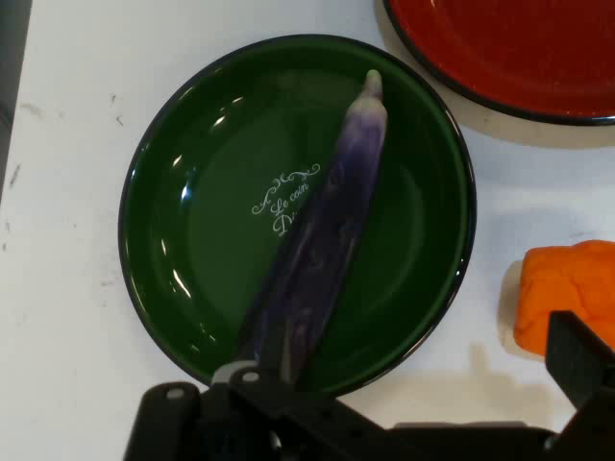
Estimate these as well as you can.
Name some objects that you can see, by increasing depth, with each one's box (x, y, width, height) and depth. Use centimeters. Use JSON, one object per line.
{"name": "orange cloth", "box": [514, 240, 101, 115], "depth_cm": 26.8}
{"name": "purple eggplant", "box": [240, 70, 147, 314], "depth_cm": 31.2}
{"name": "red plate", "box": [384, 0, 231, 125], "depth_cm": 34.0}
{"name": "green plate", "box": [119, 36, 357, 359], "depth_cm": 39.8}

